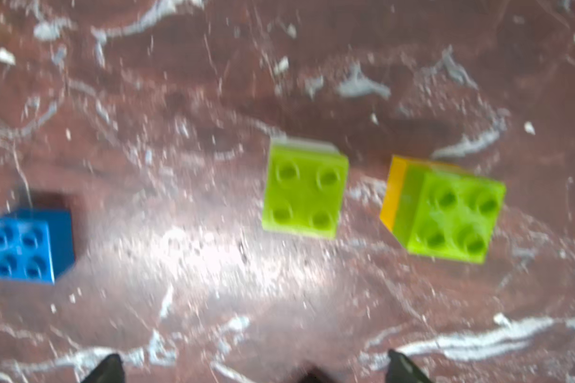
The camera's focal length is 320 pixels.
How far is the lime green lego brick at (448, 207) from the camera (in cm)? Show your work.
Actual size ≈ 3.3 cm
Edge pixels: (437, 257), (457, 173)
Apparent size = √((457 - 437)² + (257 - 173)²) = 86 px
Distance from the camera = focal length · actual size / apparent size = 320 · 3.3 / 86 = 12.3 cm
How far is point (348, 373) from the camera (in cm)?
19.7
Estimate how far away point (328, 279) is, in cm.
18.3
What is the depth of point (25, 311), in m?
0.200
